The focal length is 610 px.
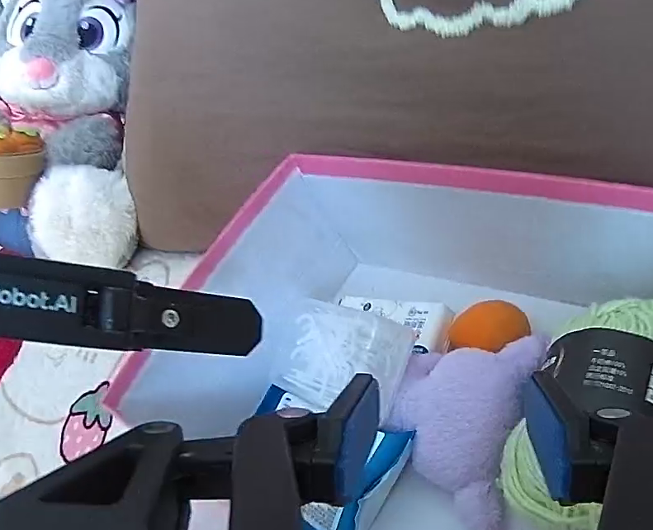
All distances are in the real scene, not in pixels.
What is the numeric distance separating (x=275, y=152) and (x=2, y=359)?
403 mm

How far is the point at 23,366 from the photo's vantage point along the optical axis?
0.576m

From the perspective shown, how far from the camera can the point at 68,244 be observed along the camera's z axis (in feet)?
1.850

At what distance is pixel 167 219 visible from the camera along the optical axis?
0.557 meters

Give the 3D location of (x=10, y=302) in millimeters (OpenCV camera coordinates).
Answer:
(-76, 9, 132)

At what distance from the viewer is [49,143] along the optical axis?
583mm

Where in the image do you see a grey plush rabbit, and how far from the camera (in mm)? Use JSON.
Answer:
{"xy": [59, 50], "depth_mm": 558}

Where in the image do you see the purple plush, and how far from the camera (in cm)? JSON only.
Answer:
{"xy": [464, 414], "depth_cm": 29.8}

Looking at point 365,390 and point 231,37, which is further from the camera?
point 231,37

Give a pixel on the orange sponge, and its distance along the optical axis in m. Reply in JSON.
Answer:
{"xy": [489, 327], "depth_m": 0.331}

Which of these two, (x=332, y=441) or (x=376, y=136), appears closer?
(x=332, y=441)

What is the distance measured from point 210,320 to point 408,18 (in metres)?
0.219

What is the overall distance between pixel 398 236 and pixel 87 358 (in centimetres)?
32.5

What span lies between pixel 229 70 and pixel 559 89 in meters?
0.257

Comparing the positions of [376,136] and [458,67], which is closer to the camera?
[458,67]

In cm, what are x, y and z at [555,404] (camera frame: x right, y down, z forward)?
(4.1, 2.6, 10.6)

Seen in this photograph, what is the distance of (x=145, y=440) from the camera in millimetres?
92

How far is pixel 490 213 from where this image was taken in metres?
0.327

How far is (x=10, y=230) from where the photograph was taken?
0.631 metres

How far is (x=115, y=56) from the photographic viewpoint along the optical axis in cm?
60.5
